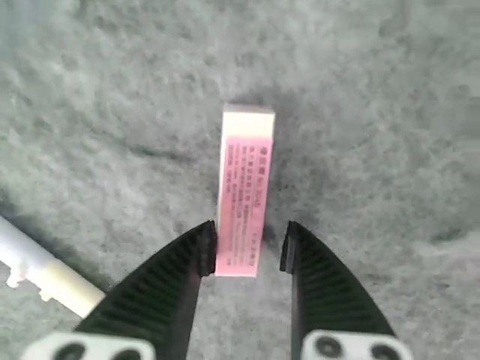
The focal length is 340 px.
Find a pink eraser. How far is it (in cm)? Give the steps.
Location: (247, 188)
Edges: (219, 190), (266, 193)
Size in pixels = sqrt((266 - 219)^2 + (193 - 190)^2) = 47 px
True size ≈ 1.6 cm
Depth = focal length * true size / size in pixels = 340 * 1.6 / 47 = 11.6 cm
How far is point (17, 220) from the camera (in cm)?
13.6
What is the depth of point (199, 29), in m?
0.105
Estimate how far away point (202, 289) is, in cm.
14.7
